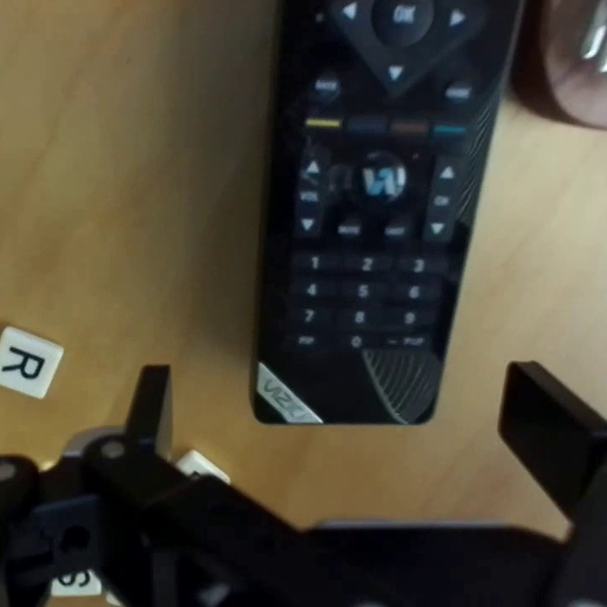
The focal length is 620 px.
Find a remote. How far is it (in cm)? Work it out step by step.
Pixel: (394, 64)
Edge pixels: (268, 200), (474, 218)
Span in the image = √((474 - 268)² + (218 - 200)²) = 207 px
Physical span ≈ 5.0 cm
Depth = focal length × physical span / span in the image = 620 × 5.0 / 207 = 15.0 cm
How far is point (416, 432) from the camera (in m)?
0.22
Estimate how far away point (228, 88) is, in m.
0.17
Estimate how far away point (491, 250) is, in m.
0.19
